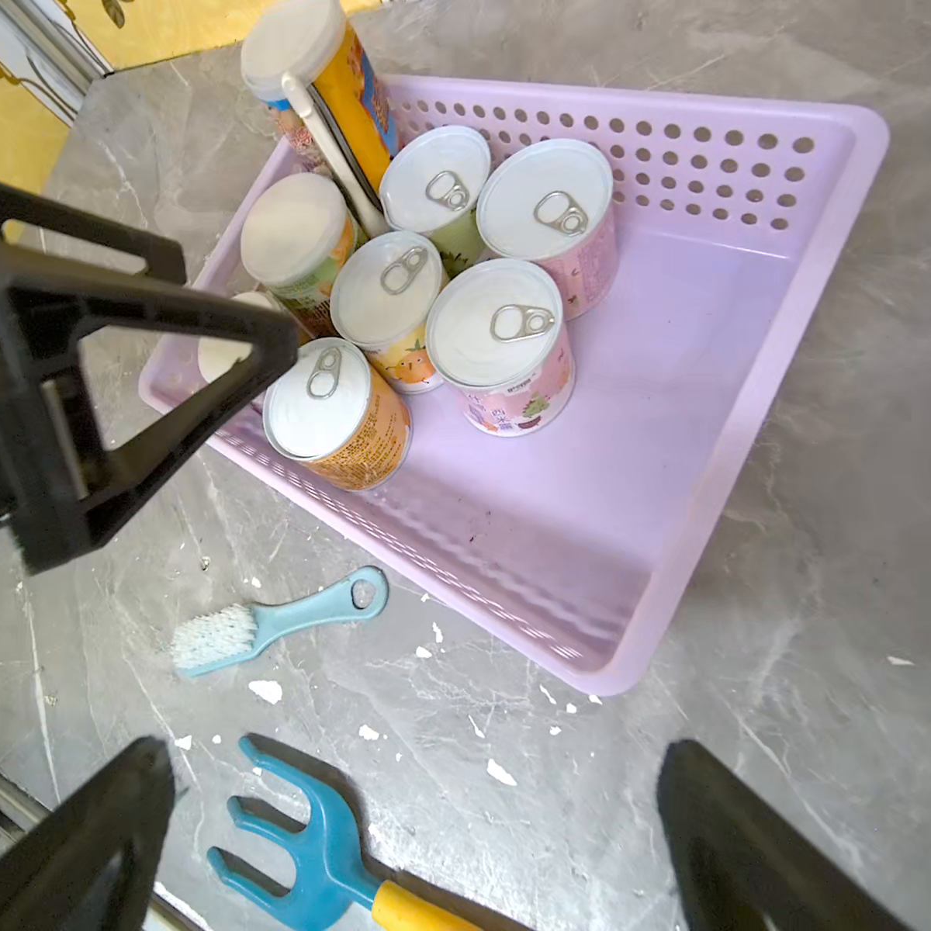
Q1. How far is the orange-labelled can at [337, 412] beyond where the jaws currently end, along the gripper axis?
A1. Estimated 8.9 in.

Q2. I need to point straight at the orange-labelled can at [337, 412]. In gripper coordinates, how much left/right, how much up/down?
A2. In the end effector's frame, pointing the fingers straight at the orange-labelled can at [337, 412] calls for a shift of 1.6 in to the left and 0.9 in down.

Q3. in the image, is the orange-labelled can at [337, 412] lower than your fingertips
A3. No.

